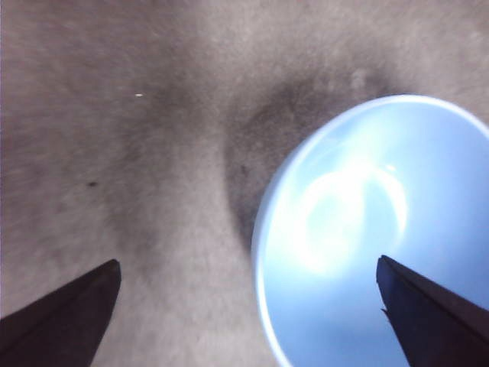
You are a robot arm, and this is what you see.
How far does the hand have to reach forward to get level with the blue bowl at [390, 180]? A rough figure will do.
8 cm

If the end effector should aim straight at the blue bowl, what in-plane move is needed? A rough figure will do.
right by 8 cm / up by 0 cm

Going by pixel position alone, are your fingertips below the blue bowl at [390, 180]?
yes

